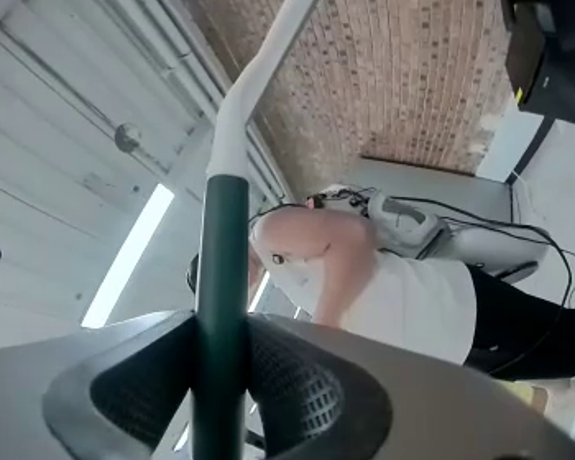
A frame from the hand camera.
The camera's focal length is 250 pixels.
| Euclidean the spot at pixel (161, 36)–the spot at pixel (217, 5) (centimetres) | 46.3 |
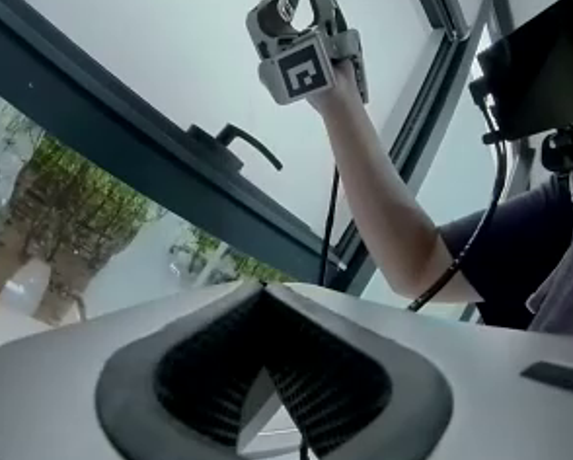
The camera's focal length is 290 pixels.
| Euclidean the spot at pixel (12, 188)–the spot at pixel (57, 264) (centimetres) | 17.6 |
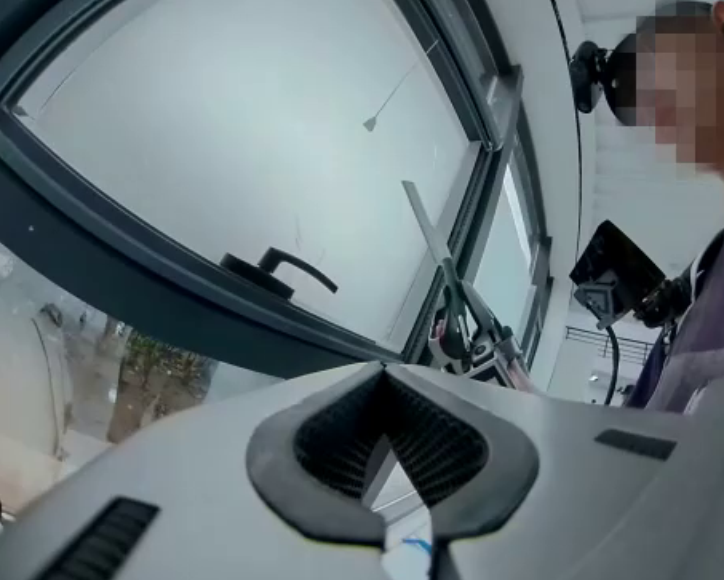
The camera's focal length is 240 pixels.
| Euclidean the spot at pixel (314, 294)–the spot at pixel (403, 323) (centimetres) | 27.0 |
